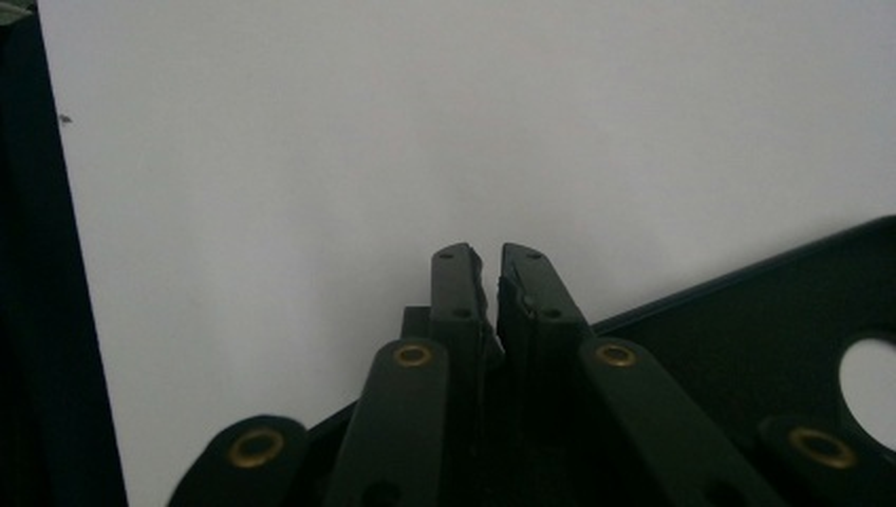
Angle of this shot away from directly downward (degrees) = 20
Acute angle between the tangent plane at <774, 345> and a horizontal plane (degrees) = 2
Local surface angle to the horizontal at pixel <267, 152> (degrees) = 0
